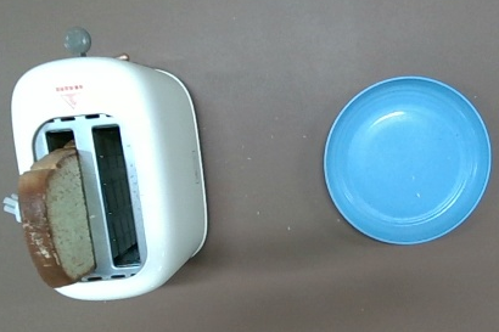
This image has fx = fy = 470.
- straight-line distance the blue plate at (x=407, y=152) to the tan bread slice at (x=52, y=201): 38.5cm
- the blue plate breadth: 19.9cm
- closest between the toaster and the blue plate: the toaster
